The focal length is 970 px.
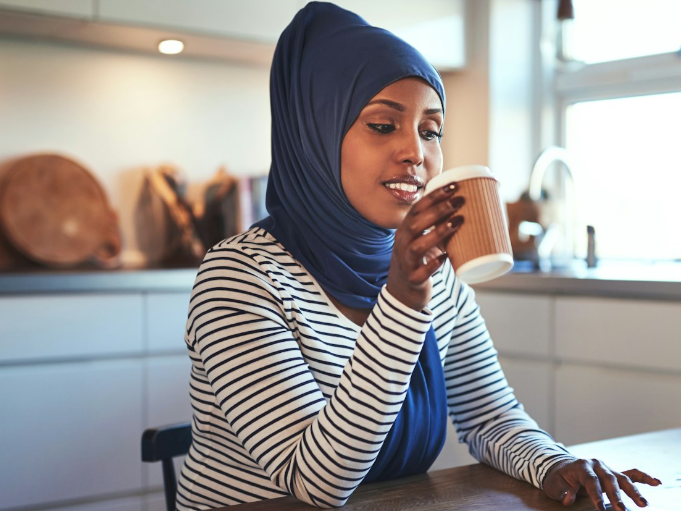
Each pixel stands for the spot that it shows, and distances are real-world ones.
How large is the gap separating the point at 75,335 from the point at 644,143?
6.93 ft

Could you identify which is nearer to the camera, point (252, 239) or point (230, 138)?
point (252, 239)

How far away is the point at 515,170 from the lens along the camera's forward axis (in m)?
3.81

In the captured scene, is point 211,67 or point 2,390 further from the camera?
point 211,67

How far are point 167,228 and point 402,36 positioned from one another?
44.0 inches

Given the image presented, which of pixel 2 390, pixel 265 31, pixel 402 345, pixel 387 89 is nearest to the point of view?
pixel 402 345

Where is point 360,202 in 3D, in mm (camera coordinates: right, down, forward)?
(29, -74, 1364)

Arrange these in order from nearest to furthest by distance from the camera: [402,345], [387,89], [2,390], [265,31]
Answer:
1. [402,345]
2. [387,89]
3. [2,390]
4. [265,31]

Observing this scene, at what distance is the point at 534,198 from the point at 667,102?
0.69 metres

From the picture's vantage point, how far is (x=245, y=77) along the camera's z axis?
3.63m

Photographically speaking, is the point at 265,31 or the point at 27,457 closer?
the point at 27,457

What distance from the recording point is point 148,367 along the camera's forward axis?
2813 millimetres

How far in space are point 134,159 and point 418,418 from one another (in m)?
2.31

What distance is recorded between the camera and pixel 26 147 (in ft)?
10.5

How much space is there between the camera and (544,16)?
12.7 ft

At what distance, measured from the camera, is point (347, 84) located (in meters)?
1.34

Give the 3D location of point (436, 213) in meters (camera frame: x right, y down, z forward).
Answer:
(0.10, -0.04, 0.98)

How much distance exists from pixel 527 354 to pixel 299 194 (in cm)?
155

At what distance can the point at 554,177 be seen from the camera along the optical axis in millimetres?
3851

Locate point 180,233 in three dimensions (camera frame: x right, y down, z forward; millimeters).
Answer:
(-542, -73, 3382)

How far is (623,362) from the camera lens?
2.49m

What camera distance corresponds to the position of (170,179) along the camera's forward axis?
3.37 meters

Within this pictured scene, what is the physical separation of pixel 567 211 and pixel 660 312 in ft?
4.39
